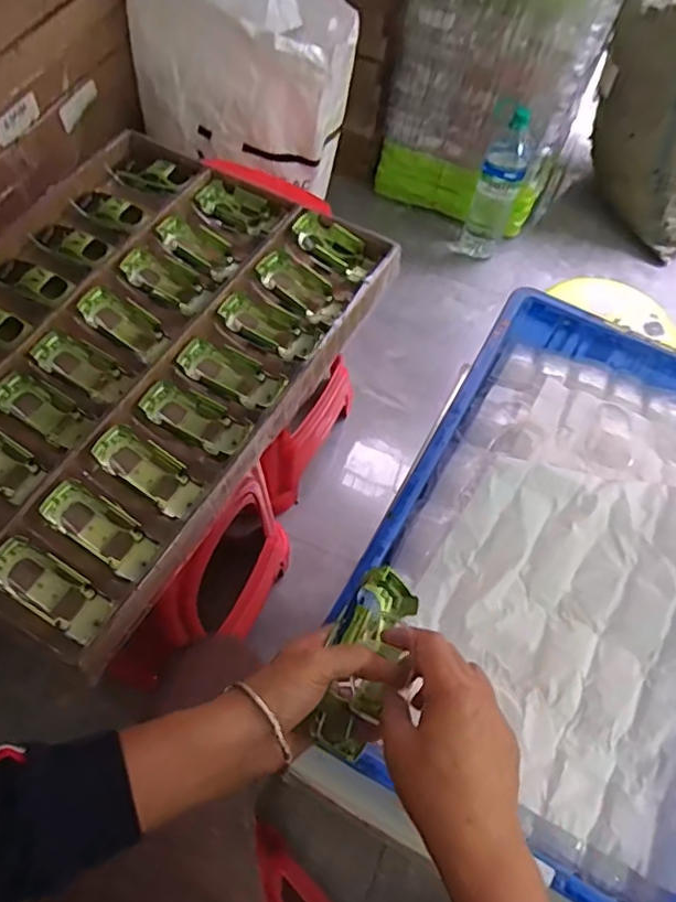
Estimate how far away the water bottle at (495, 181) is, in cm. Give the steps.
Opposite edges: (525, 106), (471, 258)
True span ~ 36.9 cm
Span in the image = sqrt((525 - 471)**2 + (258 - 106)**2) = 161 px
Focal length ~ 620 px
Depth = focal length * true span / span in the image = 620 * 36.9 / 161 = 142.1 cm
